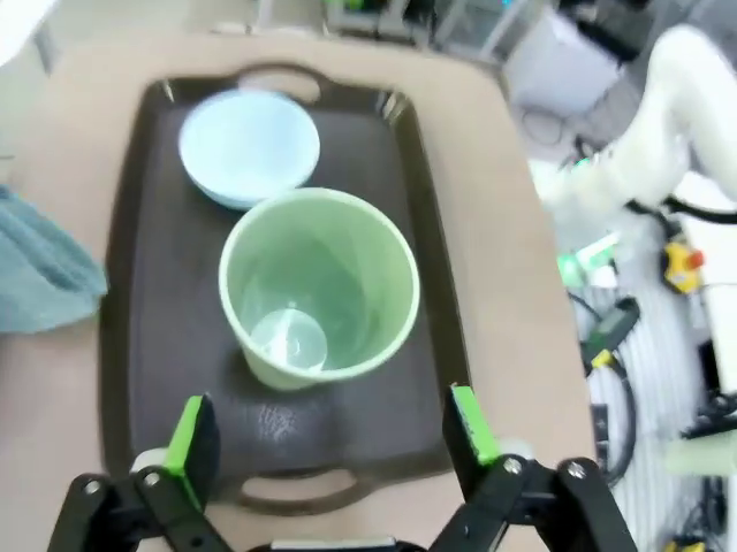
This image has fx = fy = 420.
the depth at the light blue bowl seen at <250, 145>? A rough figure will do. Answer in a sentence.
Relative to the camera, the light blue bowl seen at <250, 145> sits at a depth of 0.35 m.
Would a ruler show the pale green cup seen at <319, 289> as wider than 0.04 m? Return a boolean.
true
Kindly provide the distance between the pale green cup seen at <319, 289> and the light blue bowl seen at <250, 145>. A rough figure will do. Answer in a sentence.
The Euclidean distance from the pale green cup seen at <319, 289> to the light blue bowl seen at <250, 145> measures 0.16 m.
